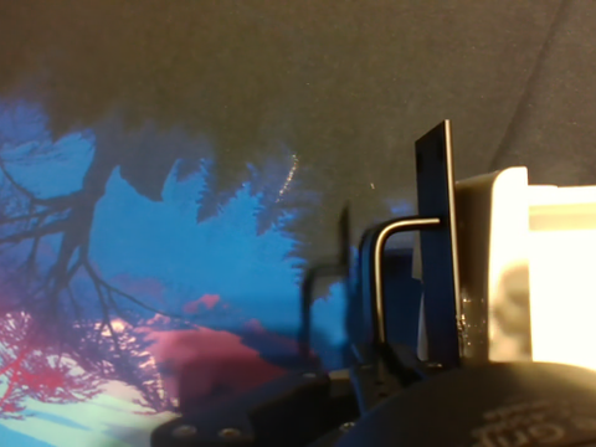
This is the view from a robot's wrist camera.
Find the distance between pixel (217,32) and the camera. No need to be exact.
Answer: 37 cm
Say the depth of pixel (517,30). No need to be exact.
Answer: 39 cm
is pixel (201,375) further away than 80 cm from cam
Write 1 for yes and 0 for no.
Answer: 0
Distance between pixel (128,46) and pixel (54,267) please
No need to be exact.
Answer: 15 cm
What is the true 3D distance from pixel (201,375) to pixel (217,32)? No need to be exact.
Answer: 22 cm
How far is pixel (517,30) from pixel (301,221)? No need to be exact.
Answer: 20 cm
